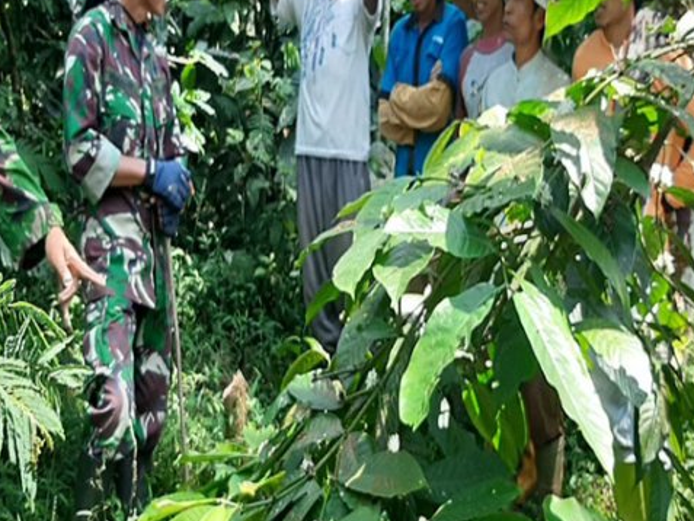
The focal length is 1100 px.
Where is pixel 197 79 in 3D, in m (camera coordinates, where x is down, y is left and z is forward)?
(-0.89, 0.74, 5.35)

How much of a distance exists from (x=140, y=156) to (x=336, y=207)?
118cm

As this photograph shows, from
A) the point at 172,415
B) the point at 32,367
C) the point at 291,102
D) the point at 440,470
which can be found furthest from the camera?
the point at 291,102

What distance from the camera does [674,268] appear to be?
205 cm

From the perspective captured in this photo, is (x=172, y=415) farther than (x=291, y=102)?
No

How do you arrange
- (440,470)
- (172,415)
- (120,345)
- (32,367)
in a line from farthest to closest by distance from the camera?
(172,415), (120,345), (32,367), (440,470)

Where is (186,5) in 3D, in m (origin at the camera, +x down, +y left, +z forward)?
(-1.25, 0.78, 5.31)

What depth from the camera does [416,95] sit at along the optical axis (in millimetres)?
3802

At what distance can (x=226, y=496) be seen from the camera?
1282mm

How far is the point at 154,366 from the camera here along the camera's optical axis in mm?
3293

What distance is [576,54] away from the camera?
3397 mm

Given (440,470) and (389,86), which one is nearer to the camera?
(440,470)

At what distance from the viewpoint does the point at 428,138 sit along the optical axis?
385 cm

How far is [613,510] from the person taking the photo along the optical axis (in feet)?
11.3

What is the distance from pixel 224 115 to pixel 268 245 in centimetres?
68

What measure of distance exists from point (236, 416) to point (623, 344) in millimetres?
3094

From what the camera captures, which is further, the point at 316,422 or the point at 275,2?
the point at 275,2

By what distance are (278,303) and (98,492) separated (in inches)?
85.7

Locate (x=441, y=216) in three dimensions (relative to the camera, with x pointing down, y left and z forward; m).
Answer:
(-0.05, -0.10, 1.15)

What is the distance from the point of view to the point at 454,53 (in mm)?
3877

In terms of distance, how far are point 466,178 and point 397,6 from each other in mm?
4429

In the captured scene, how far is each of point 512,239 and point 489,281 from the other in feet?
0.28

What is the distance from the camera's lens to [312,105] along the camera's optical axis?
4.18 meters
